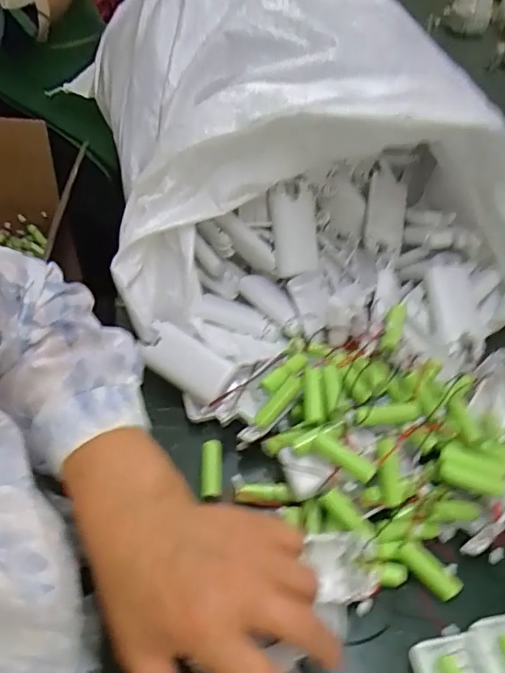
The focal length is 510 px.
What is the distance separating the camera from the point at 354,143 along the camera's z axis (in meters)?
0.482

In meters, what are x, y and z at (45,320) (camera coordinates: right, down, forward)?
(-0.136, -0.008, 0.353)

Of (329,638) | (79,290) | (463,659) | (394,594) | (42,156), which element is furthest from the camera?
(42,156)

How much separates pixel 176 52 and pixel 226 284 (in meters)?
0.223

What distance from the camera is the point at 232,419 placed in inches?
16.51

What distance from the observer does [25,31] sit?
91.3 cm

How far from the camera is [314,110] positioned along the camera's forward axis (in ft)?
1.437

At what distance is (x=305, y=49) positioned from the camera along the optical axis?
1.625 feet

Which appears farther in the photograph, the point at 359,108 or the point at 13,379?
the point at 359,108

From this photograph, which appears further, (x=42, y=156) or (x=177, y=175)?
(x=42, y=156)

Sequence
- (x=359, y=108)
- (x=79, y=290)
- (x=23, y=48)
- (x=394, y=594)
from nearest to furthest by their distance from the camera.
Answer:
(x=394, y=594) → (x=79, y=290) → (x=359, y=108) → (x=23, y=48)

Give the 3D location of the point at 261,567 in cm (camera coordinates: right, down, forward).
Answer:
(0.6, 12.8, 26.8)

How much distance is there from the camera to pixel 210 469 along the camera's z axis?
1.350 feet

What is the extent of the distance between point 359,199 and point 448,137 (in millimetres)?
123

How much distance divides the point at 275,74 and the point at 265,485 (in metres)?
0.363

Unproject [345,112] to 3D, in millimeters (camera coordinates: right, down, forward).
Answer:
(79, -182, 441)

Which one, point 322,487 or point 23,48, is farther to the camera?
point 23,48

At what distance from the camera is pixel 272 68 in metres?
0.492

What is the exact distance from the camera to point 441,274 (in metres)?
0.501

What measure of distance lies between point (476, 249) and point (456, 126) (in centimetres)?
14.2

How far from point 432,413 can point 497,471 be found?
64 mm

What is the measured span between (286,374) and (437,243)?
0.224 meters

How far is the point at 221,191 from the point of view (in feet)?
1.568
